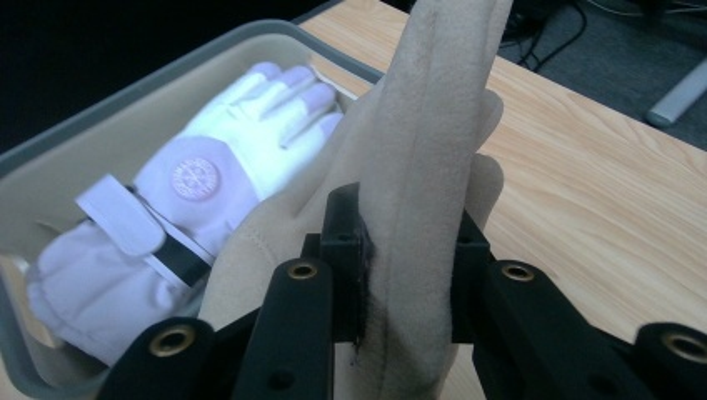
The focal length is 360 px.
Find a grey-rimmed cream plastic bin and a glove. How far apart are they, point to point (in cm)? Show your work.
Grey-rimmed cream plastic bin: at (104, 142), depth ≈ 27.6 cm
Glove: at (115, 275), depth ≈ 20.7 cm
Difference in the image plane ≈ 10.4 cm
Depth difference = 27.6 − 20.7 = 6.9 cm
Distance = √(difference in the image plane² + depth difference²) = √(10.4² + 6.9²) = 12.5 cm
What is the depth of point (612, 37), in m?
1.37
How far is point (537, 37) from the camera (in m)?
1.40
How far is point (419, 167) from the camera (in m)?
0.08
